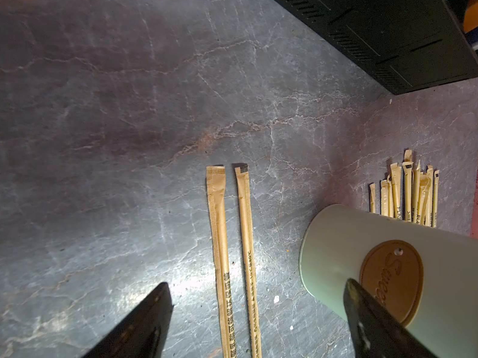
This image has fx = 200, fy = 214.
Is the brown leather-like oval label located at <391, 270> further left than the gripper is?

no

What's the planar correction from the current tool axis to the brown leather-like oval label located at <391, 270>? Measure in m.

right 0.097 m, then down 0.035 m

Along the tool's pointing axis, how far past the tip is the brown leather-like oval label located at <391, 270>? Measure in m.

0.039 m

